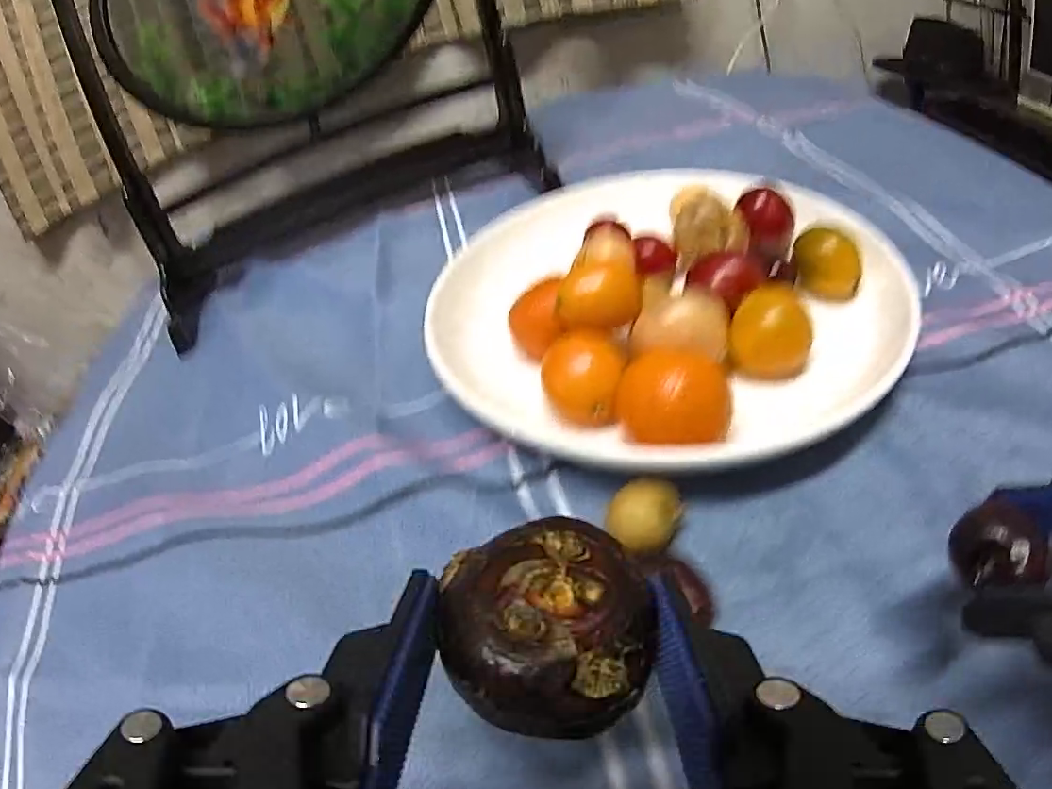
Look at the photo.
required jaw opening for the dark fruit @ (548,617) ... 42 mm
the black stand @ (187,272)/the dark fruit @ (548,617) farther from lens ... the black stand
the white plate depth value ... 253 mm
